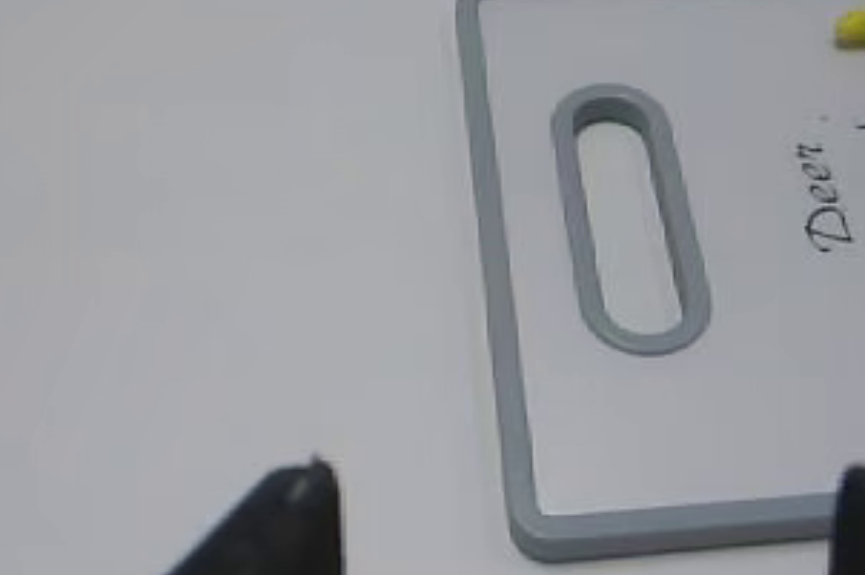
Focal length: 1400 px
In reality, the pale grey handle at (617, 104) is 4.0 cm wide.
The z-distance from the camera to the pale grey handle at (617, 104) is 48.6 cm.
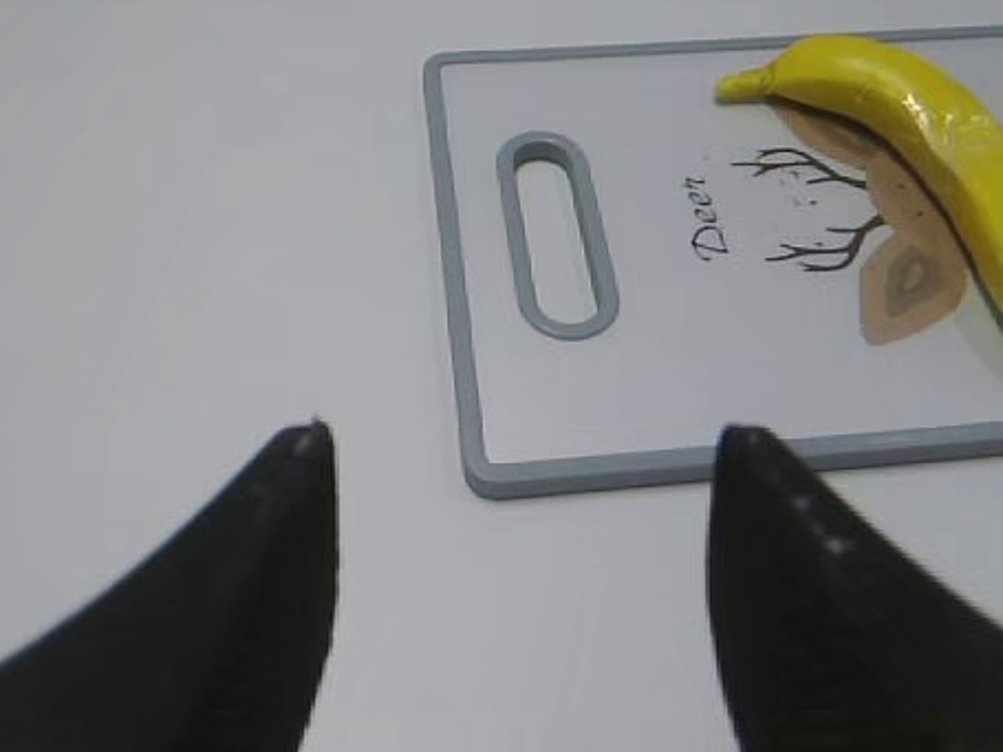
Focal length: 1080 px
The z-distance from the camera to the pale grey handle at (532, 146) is 48.6 cm.
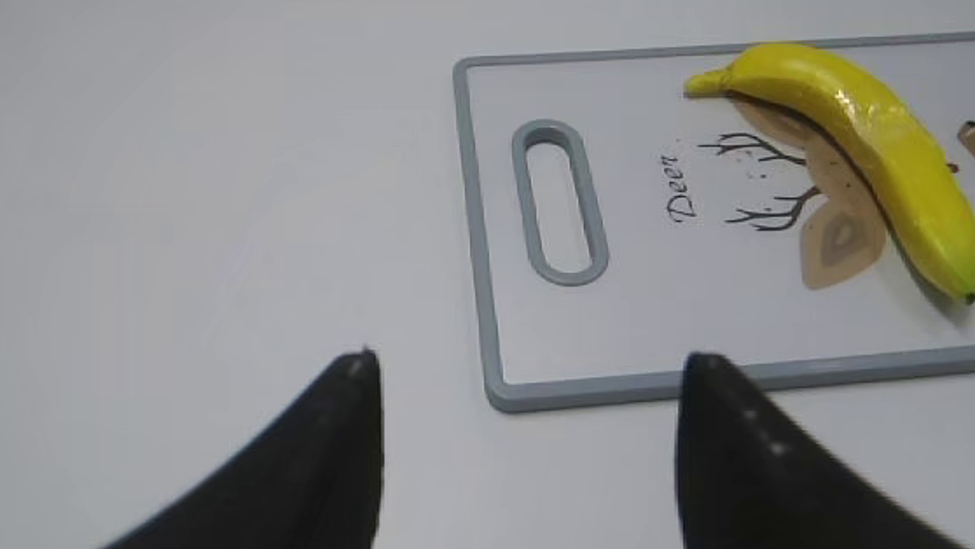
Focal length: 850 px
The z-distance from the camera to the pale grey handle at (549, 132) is 48.4 cm.
